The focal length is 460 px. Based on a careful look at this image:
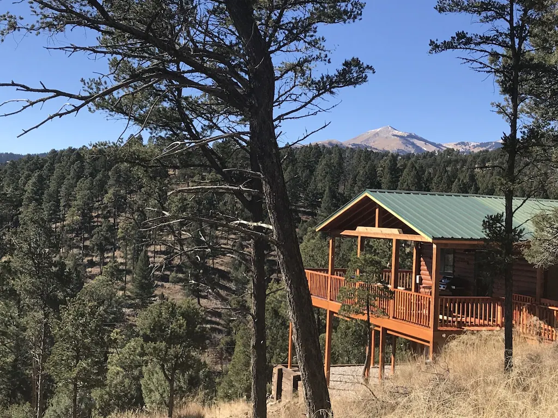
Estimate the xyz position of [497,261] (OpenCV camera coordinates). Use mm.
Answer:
(3500, 837, 7391)

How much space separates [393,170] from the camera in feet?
241

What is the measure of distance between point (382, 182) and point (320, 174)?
13477mm

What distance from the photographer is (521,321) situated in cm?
1049

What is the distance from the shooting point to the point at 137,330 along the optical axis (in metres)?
34.7

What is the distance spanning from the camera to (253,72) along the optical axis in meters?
5.05

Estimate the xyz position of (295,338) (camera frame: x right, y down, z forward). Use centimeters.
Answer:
(18, 141, 504)

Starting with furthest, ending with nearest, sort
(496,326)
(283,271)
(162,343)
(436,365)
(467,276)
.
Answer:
(162,343) > (467,276) > (496,326) > (436,365) > (283,271)

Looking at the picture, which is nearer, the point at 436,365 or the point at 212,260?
the point at 436,365

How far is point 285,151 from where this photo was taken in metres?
10.1

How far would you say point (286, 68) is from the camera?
855cm

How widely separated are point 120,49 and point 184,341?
18.2 m

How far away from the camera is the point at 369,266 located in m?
11.3

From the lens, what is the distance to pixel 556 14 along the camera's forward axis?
8.27 meters

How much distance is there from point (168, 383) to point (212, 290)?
17.3 metres

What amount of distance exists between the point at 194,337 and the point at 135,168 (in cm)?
1510

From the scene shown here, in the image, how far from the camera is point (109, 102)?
325 inches

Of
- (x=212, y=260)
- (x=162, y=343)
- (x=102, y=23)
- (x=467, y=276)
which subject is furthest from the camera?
(x=212, y=260)

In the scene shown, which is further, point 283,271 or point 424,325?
point 424,325

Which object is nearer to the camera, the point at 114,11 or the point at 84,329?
the point at 114,11

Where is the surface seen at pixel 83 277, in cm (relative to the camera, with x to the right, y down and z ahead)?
(-2290, 796, 5400)

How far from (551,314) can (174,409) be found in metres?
15.3

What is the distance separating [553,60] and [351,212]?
7.07 m
